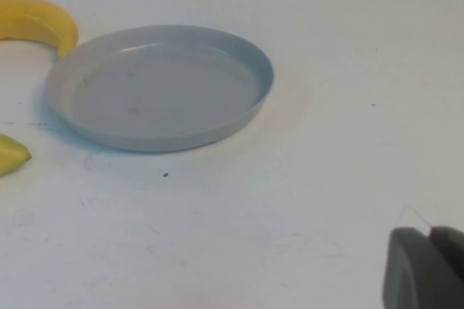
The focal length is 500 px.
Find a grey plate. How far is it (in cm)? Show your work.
Pixel: (167, 87)
Edges: (47, 88), (269, 88)
Span in the image = 269 − 47 = 222 px
True span ≈ 19.0 cm
Depth = focal length × true span ÷ span in the image = 500 × 19.0 ÷ 222 = 42.8 cm
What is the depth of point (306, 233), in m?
0.329
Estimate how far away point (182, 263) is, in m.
0.309
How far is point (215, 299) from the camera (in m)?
0.289
